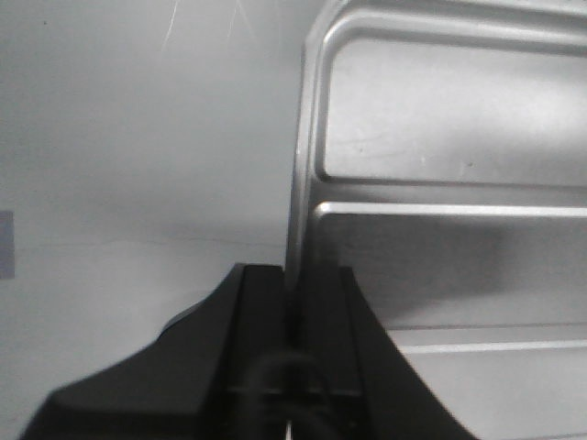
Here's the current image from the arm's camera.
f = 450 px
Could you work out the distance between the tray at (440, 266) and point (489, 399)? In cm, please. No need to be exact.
5 cm
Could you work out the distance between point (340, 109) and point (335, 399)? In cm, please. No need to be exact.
8 cm
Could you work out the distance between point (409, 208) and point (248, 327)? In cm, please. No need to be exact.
6 cm
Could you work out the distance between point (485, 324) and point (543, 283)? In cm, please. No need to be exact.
2 cm
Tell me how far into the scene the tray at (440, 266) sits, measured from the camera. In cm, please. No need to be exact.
14 cm
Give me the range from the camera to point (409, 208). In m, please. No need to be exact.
0.13 m
